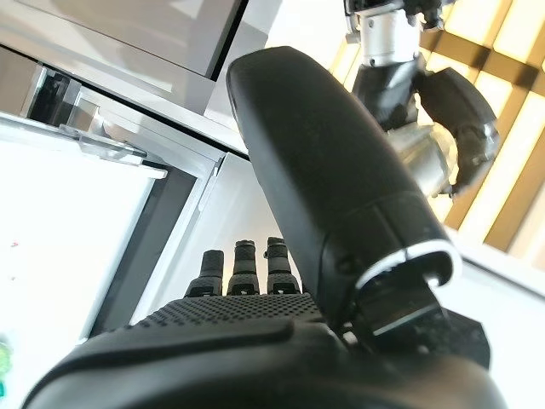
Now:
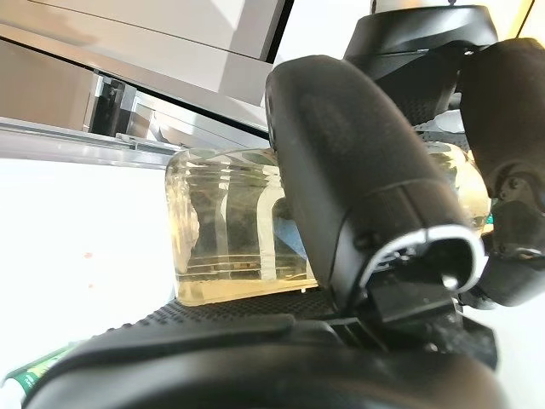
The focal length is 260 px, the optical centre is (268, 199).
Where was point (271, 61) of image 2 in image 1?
[215, 79]
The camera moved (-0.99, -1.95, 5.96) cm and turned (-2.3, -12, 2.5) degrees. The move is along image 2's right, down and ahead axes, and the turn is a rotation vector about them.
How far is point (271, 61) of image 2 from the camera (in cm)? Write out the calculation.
Same point in image 1: (215, 79)
Lens distortion: small
Corrected for the turn = (215, 79) rotated by (2.3, 12, -2.5) degrees = (264, 70)
Parallax in y = 70 - 61 = 9 px, too small to triangulate
Depth by eye ~ 26.6 cm
